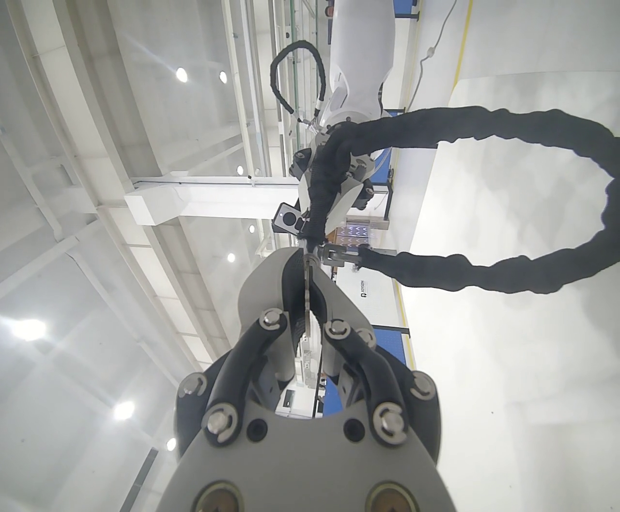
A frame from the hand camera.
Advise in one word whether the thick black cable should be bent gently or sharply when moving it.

Gently

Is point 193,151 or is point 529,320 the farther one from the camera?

Point 193,151

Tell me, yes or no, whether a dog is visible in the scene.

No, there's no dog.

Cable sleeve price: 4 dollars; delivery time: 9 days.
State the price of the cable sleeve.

The cable sleeve costs 4 dollars.

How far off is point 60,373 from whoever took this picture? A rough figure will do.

3.0 meters

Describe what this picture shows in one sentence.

A grey and black robot gripper is seen up close in a bright indoor space, with a looping black cable, another robot arm and a ceiling with lights and beams in view.

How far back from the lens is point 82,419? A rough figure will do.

3.2 meters

